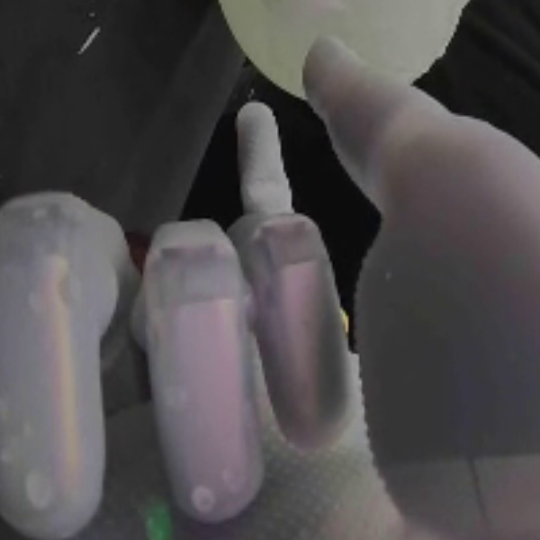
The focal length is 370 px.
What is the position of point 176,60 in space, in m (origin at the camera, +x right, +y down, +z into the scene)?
(-0.071, -0.116, 0.241)

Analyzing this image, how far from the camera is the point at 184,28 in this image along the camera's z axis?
230 mm

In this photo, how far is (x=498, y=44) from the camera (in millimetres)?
847

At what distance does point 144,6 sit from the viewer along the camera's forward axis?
0.17 m

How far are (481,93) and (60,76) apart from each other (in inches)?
39.72

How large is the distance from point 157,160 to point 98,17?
14.1 centimetres

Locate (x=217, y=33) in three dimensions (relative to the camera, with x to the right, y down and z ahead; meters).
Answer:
(-0.052, -0.161, 0.289)

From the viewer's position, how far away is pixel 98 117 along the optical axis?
17.7 centimetres

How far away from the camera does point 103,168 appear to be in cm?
20.3

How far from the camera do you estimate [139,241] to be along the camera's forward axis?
0.28 meters

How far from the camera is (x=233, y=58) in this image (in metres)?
0.36

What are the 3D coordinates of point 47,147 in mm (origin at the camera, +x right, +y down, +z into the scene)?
(-100, -38, 145)

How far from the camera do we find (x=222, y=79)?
354 mm

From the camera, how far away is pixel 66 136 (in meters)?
0.16
